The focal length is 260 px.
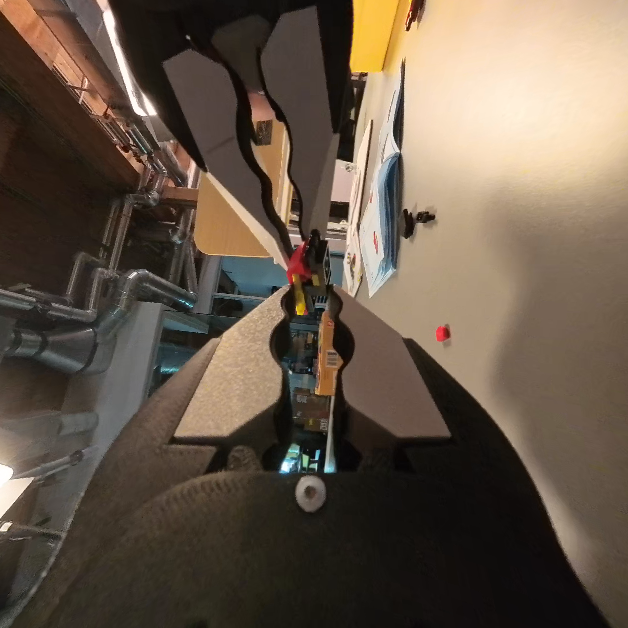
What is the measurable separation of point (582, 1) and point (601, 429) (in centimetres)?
13.4

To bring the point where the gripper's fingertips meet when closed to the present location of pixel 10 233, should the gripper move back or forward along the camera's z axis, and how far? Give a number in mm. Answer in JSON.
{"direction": "forward", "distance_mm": 1883}

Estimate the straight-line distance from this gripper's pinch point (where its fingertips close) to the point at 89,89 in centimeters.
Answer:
403.5

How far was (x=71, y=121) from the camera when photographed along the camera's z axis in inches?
86.52

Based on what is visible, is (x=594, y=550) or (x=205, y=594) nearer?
(x=205, y=594)

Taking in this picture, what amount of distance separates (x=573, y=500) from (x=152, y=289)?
3451mm

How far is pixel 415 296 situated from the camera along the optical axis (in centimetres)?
19.8

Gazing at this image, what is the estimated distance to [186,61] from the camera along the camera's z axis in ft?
0.344

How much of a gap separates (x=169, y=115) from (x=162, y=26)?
0.092ft

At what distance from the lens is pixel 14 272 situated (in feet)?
6.844

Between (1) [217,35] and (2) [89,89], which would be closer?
(1) [217,35]

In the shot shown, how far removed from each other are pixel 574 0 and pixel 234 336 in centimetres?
16.4

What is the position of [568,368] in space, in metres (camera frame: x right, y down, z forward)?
(0.075, 0.016, 0.078)

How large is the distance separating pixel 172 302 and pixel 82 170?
1.578 meters

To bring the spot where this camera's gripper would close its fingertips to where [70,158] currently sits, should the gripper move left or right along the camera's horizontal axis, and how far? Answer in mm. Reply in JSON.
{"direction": "left", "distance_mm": 2186}

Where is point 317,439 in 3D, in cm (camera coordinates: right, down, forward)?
(4.5, 182.2, 383.8)

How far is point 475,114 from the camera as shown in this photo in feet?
0.471

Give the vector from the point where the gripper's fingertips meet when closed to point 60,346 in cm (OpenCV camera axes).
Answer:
(-210.7, 28.3, 204.0)

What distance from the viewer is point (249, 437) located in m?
0.065

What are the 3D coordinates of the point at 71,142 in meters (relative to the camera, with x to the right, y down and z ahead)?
(-2.076, -1.464, 2.253)

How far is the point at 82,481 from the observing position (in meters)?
2.456

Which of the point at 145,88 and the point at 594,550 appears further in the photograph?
the point at 145,88

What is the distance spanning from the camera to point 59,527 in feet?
7.776

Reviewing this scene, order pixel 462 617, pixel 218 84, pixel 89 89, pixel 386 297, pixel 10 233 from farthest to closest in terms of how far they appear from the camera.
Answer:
1. pixel 89 89
2. pixel 10 233
3. pixel 386 297
4. pixel 218 84
5. pixel 462 617

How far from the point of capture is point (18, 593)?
218.6 cm

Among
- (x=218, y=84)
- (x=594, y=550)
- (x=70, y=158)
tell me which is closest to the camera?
(x=594, y=550)

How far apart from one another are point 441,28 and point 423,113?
0.056m
